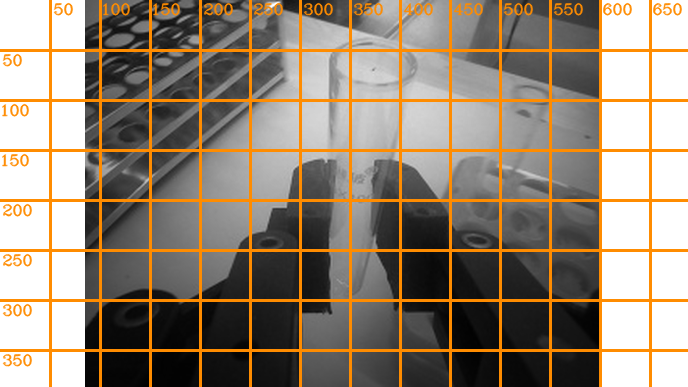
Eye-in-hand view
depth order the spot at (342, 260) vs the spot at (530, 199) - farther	the spot at (530, 199)
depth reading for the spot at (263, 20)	29 centimeters
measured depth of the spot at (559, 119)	35 centimeters
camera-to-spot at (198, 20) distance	26 centimeters
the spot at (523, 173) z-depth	21 centimeters
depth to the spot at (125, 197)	22 centimeters
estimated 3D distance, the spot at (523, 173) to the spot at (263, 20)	23 centimeters
